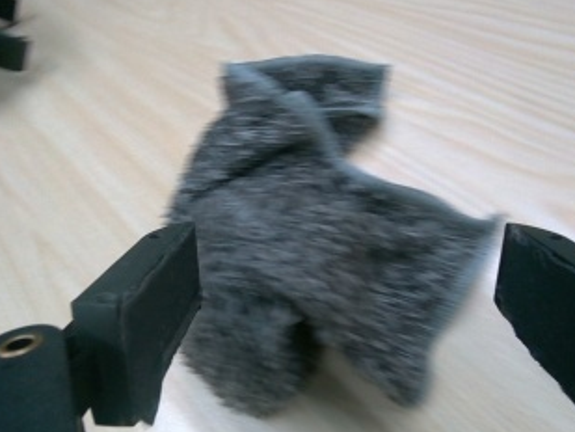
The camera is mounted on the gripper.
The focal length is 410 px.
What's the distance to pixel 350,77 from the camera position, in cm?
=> About 22.2 cm from the camera.
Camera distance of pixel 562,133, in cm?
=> The depth is 19.4 cm.
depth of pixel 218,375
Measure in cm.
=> 15.5 cm from the camera.
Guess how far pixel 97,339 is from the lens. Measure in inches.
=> It's roughly 2.6 in from the lens.
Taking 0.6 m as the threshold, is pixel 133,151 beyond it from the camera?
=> no
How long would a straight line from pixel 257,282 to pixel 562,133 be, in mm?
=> Just about 170 mm.
